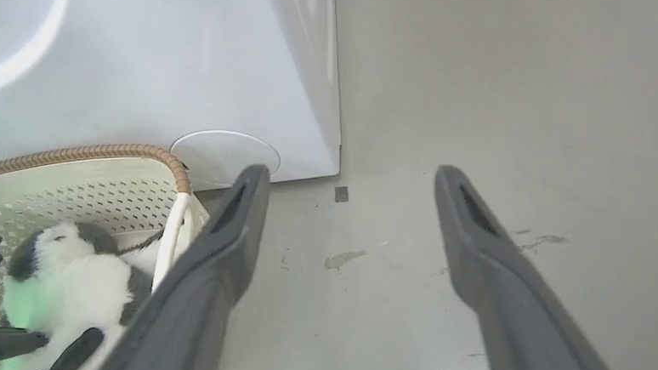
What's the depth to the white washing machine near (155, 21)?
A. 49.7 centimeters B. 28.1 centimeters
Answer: B
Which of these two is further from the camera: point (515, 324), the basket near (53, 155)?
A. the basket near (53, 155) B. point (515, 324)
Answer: A
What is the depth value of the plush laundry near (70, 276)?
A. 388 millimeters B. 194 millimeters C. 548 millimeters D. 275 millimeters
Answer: A
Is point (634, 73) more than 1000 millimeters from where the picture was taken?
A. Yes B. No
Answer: B
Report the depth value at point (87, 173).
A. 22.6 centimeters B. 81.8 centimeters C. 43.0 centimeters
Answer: C
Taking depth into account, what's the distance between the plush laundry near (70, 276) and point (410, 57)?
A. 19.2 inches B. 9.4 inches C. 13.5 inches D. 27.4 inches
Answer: A
